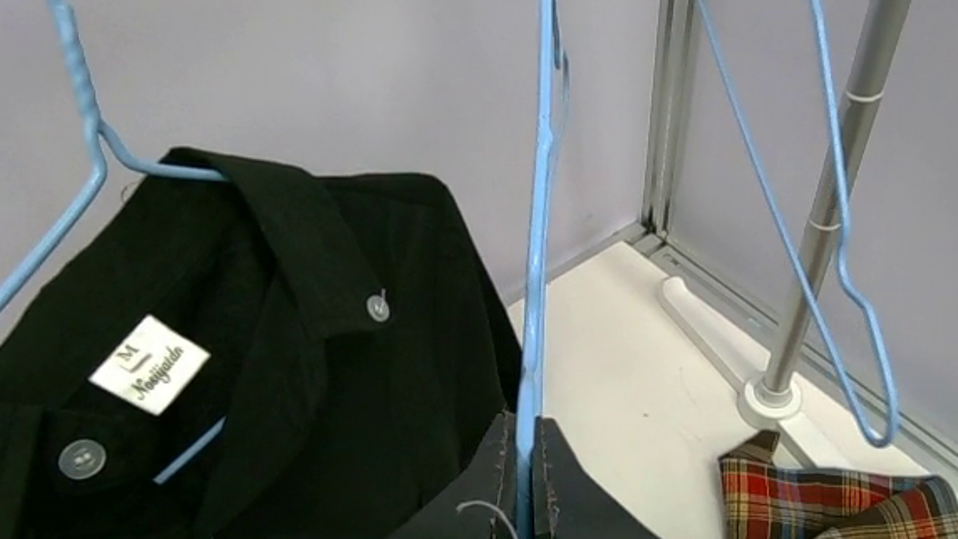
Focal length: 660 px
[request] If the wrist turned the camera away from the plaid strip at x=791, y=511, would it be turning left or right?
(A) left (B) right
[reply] (A) left
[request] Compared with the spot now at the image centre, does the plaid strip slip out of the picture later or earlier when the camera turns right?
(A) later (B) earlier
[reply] (A) later
